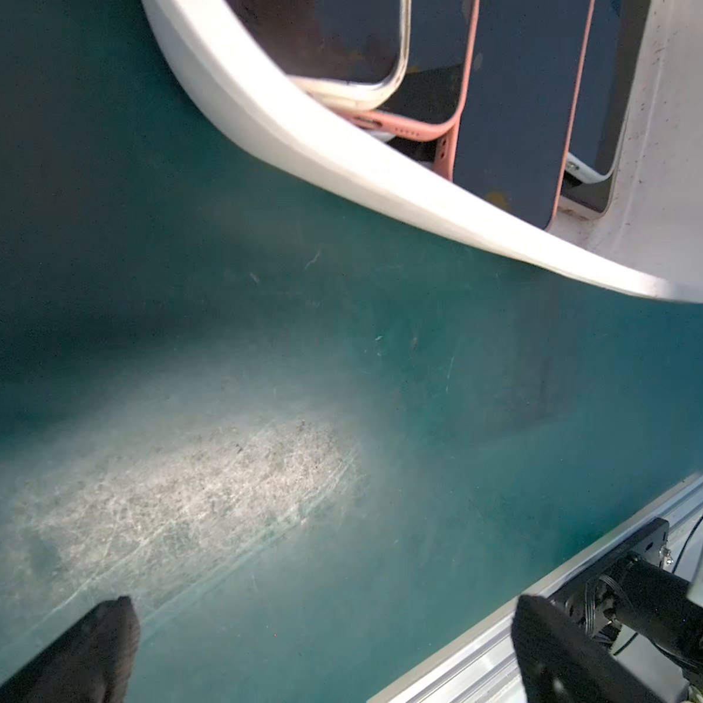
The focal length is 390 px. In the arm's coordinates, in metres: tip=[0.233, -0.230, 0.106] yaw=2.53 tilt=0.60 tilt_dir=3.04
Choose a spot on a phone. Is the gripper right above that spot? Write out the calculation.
Phone: pixel (339, 45)
Where the gripper would land: (218, 465)
Offset right in the picture ≈ 0.031 m
Offset up in the picture ≈ 0.139 m
Picture right, in the arm's axes = (cos(yaw), sin(yaw)) = (cos(2.53), sin(2.53)) = (-0.819, 0.574)
Picture up, in the arm's axes = (-sin(yaw), cos(yaw)) = (-0.574, -0.819)
Move = offset right × picture right + offset up × picture up = 0.031 × (-0.819, 0.574) + 0.139 × (-0.574, -0.819) = (-0.105, -0.096) m
Target = tip + move = (0.233, -0.230) + (-0.105, -0.096) = (0.128, -0.326) m
Length of the move = √((-0.105)² + (-0.096)²) = 0.142 m
Lined up (within 0.02 m)? 0.142 ≥ 0.02, so no
